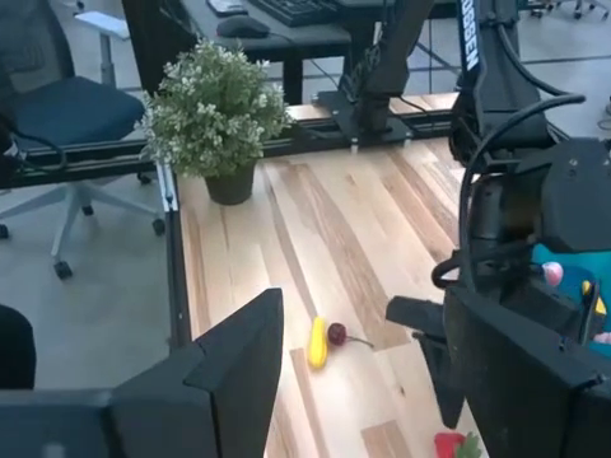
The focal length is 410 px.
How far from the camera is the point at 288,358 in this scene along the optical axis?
43.9 cm

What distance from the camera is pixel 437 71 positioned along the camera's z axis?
339.5 cm

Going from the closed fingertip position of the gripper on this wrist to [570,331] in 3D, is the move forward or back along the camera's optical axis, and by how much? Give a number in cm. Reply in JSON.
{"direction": "forward", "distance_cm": 17.8}

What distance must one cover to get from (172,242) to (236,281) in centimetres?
11.5

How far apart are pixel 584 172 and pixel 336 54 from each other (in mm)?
911

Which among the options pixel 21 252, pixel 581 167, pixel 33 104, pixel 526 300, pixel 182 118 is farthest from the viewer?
pixel 21 252

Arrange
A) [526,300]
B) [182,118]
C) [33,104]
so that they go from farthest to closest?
[33,104] → [182,118] → [526,300]

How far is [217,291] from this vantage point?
1.659 ft

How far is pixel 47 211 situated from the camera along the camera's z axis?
75.69 inches

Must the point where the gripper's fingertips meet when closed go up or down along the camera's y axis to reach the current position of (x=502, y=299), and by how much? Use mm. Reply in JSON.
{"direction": "down", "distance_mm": 37}

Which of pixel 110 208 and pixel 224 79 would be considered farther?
pixel 110 208

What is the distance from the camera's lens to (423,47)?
3.767 metres

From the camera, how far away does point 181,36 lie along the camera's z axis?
0.556 metres

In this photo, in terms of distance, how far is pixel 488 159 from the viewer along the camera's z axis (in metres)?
0.319

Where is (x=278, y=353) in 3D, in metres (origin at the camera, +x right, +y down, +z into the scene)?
(-0.006, 0.029, 0.096)

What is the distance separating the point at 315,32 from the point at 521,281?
0.922 metres

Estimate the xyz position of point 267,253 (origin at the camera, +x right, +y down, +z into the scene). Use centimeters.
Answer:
(-4.9, 3.3, 55.5)

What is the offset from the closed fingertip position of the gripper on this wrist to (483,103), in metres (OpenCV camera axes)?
(0.135, -0.126, 0.235)

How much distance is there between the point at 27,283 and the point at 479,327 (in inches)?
74.57

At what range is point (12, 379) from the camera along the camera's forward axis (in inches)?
24.59

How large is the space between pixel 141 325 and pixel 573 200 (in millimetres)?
1486

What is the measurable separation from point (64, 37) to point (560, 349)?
6.719 feet

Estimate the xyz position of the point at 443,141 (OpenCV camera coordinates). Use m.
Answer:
(0.269, -0.169, 0.789)

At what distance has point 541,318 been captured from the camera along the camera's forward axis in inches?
11.61

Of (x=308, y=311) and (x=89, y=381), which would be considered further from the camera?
(x=89, y=381)

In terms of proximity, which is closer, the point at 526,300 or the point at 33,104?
the point at 526,300

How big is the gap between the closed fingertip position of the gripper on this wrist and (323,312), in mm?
386
